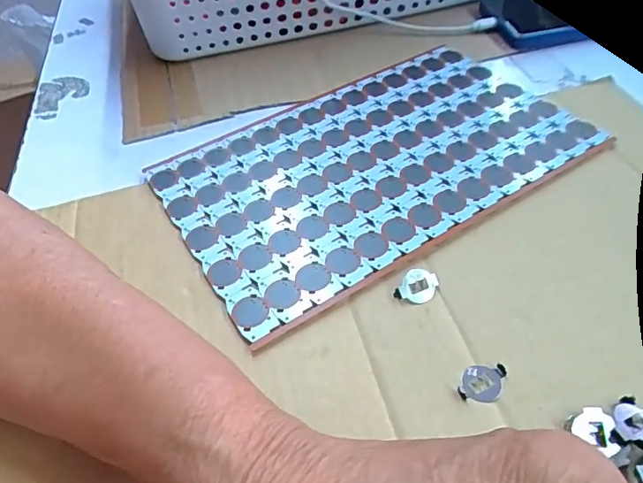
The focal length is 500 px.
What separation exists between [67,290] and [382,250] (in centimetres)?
14.8

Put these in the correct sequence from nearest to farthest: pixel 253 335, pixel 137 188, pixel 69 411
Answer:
pixel 69 411 → pixel 253 335 → pixel 137 188

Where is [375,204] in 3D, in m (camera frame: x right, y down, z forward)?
(0.031, -0.021, 0.285)

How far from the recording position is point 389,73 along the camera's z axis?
37.8 centimetres

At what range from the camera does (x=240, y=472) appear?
124 millimetres

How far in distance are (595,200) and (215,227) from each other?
22.0cm

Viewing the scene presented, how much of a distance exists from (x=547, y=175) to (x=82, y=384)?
26.2 centimetres

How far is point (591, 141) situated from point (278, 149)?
19.5 centimetres

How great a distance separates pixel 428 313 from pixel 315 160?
0.125 m

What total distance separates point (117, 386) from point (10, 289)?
0.216ft

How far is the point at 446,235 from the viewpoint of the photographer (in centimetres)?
26.6

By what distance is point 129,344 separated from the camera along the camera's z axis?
0.516 feet

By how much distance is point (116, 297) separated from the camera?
0.175m

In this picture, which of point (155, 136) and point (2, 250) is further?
point (155, 136)

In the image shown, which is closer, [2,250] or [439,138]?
[2,250]

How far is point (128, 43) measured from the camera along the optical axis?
0.429 m

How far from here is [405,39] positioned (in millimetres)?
436

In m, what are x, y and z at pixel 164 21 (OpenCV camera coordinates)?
(-0.119, -0.167, 0.379)

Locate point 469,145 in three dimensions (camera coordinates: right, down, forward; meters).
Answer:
(0.094, -0.061, 0.316)

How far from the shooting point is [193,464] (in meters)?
0.129

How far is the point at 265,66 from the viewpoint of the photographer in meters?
0.424

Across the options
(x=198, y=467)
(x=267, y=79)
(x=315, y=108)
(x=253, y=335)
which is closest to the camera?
(x=198, y=467)
